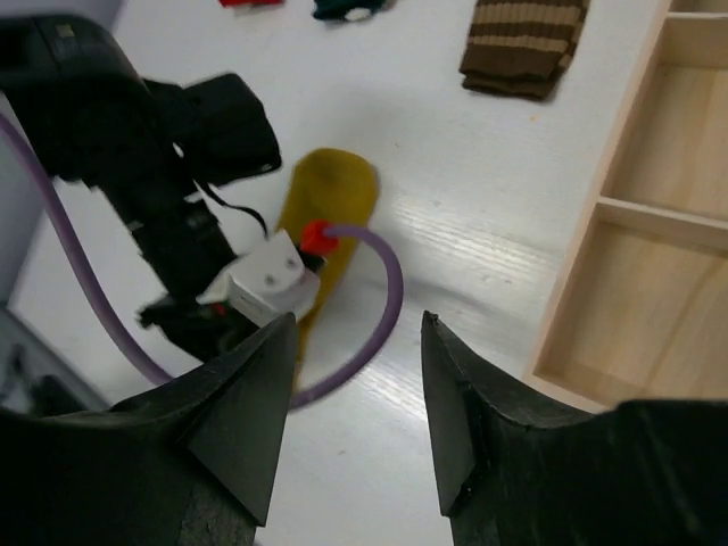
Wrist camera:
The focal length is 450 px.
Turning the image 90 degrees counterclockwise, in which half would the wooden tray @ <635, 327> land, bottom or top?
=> top
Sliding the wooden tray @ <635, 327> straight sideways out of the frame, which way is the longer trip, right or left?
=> left
